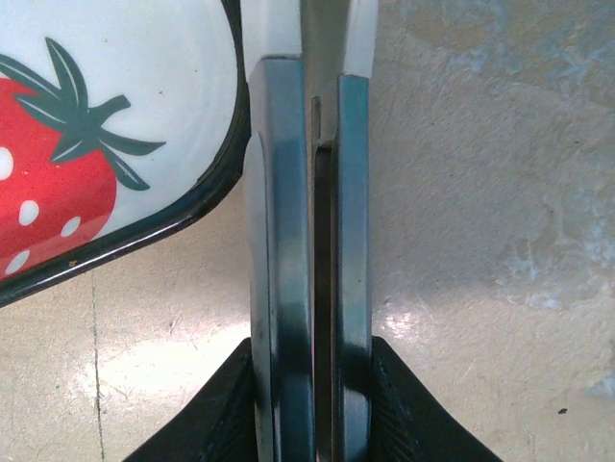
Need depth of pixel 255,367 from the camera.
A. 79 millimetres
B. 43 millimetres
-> A.
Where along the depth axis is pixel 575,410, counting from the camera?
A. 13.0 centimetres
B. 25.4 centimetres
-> A.
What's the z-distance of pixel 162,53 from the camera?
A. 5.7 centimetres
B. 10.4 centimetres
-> B.
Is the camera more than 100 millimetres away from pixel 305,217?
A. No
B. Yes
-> A.
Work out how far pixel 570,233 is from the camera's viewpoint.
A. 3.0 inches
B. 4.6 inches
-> B.
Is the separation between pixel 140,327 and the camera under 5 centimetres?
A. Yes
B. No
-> B.
